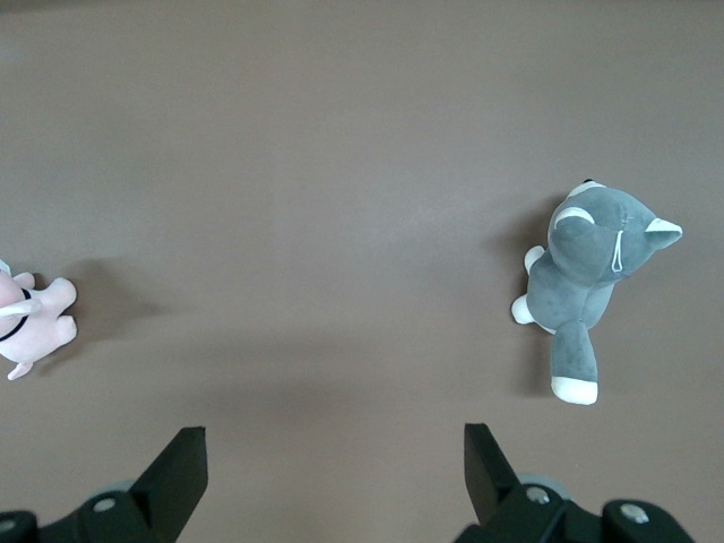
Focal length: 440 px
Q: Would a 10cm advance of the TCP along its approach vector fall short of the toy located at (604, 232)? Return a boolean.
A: true
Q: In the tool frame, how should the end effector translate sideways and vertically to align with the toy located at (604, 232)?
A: Shift 27.6cm to the right and 6.8cm up.
